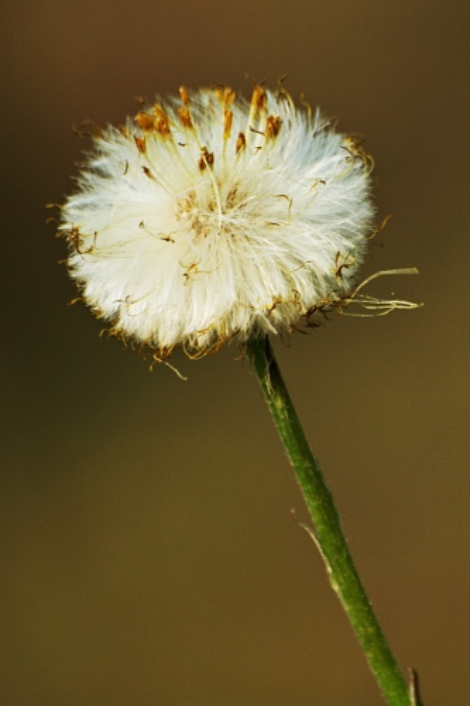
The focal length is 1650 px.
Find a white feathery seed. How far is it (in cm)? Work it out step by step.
Pixel: (218, 219)
Edges: (68, 261), (367, 182)
Size in pixels = sqrt((367 - 68)^2 + (261 - 182)^2) = 309 px
Actual size ≈ 3.4 cm
Distance = focal length * actual size / size in pixels = 1650 * 3.4 / 309 = 18.2 cm
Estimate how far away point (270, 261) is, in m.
0.177
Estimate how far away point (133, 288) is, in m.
0.180
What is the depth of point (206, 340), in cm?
17.5
